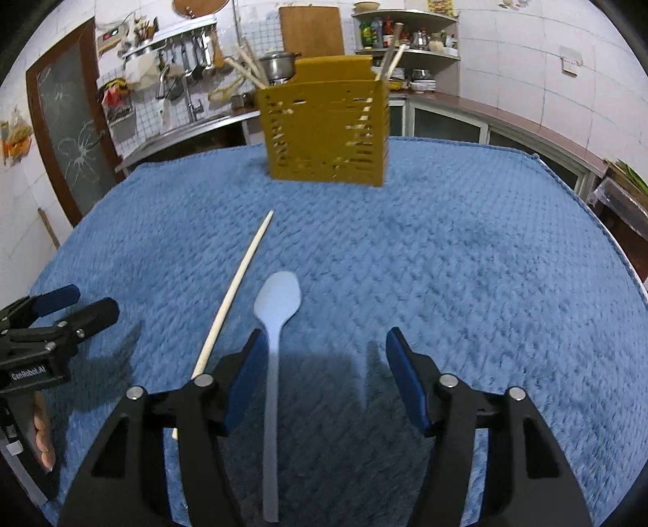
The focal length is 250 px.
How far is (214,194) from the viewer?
31.5 cm

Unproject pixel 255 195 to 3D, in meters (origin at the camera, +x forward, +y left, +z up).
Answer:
(0.295, 0.086, 0.089)

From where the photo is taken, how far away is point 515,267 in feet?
0.58

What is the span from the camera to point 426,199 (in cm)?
25.8

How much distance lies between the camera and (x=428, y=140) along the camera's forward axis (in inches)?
16.42

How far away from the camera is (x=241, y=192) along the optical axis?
0.31 m

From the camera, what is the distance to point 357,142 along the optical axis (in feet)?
0.84

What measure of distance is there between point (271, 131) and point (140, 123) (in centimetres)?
149.2

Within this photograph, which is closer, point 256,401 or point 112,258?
point 256,401

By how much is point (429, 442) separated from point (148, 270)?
28.0 centimetres

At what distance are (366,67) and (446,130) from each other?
1.04 metres

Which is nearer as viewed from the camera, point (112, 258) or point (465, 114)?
point (112, 258)

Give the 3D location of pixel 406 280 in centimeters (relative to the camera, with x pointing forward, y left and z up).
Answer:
(18.0, -6.1, -1.0)

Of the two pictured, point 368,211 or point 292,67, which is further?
point 292,67

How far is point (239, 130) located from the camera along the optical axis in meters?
0.96

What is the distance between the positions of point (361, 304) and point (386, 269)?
1.52 inches

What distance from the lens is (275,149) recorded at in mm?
290
